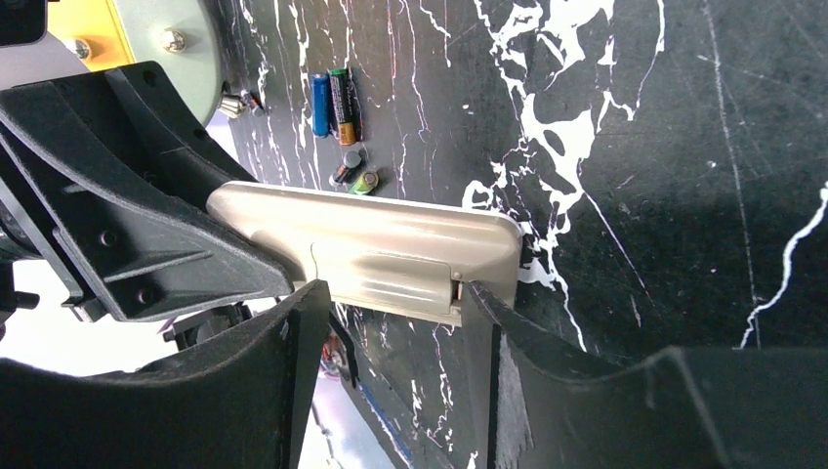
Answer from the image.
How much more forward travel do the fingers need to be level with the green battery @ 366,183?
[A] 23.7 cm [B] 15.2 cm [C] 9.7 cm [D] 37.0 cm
C

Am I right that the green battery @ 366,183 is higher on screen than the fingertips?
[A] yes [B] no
A

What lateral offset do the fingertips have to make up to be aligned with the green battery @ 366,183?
1.8 cm left.

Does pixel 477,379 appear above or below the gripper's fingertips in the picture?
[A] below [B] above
A

